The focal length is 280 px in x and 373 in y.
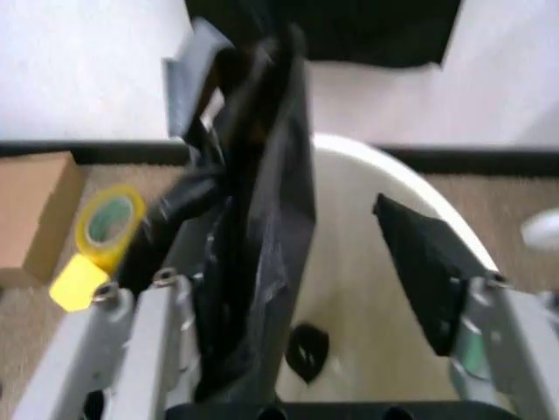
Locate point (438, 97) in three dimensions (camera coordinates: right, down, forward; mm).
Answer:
(260, -136, 449)

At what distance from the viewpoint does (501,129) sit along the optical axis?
47.3 centimetres

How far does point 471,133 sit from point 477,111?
0.035 m

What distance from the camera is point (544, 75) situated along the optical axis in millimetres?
409

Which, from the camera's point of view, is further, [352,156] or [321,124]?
[321,124]

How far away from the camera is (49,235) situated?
0.523 meters

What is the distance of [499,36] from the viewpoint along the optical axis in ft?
1.253

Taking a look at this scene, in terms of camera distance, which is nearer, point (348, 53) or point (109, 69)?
point (348, 53)

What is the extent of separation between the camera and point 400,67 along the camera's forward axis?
13.55 inches

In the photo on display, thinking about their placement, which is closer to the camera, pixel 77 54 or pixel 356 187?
pixel 356 187

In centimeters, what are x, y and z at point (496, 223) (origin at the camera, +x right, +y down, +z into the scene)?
(38.5, 1.6, 48.7)

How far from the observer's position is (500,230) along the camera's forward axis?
0.480 m

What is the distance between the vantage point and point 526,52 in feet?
1.283

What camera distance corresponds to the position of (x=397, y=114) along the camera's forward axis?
0.477 meters

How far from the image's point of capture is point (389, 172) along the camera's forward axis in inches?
9.05

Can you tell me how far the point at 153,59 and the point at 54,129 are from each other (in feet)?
1.002

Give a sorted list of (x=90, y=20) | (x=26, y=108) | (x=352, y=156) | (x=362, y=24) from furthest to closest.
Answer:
(x=26, y=108) → (x=90, y=20) → (x=362, y=24) → (x=352, y=156)

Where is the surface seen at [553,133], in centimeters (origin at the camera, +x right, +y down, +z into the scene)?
(46.4, -9.7, 46.7)

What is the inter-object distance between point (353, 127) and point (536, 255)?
33.6 cm

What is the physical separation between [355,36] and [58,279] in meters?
0.545

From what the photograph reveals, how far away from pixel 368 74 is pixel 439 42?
126 mm

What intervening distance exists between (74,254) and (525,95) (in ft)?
2.624

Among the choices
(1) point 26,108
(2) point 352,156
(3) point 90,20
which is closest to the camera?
(2) point 352,156
